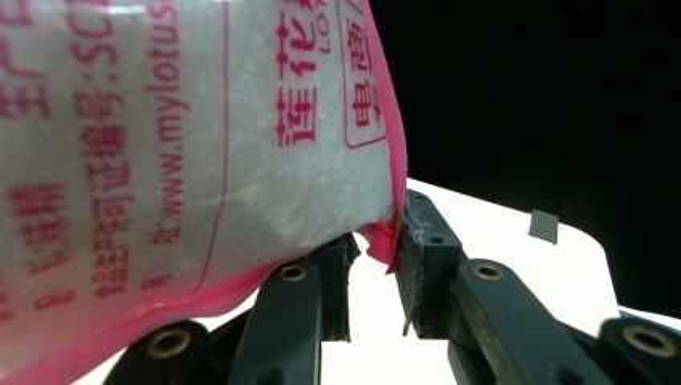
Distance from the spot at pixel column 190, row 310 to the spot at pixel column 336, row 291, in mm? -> 31 millimetres
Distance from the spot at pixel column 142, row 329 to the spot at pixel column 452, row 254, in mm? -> 61 millimetres
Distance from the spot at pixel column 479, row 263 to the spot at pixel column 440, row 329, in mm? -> 19 millimetres
